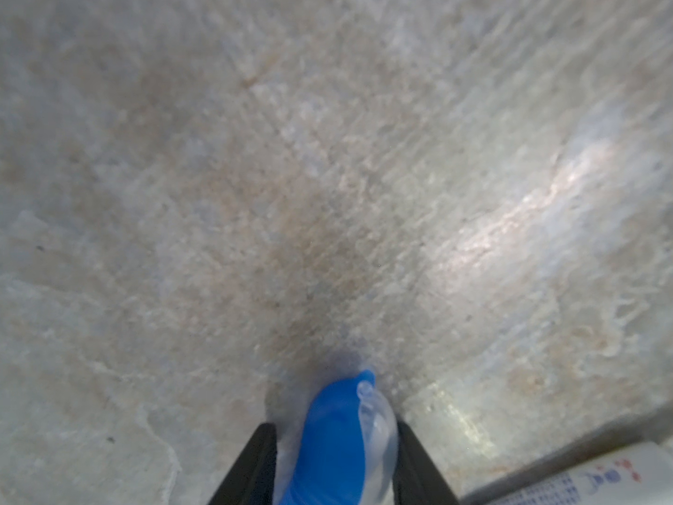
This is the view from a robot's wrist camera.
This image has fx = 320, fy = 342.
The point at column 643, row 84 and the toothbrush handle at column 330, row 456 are 0.101m apart.
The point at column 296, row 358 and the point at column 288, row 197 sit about 0.042m from each other.
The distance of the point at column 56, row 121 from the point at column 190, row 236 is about 0.036m.
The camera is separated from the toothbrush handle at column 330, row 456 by 0.079m.
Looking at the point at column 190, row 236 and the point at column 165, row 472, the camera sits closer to the point at column 190, row 236.
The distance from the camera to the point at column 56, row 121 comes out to 0.069m.
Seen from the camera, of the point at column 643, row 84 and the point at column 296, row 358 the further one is the point at column 296, row 358.
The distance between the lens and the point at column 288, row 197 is 0.072m.
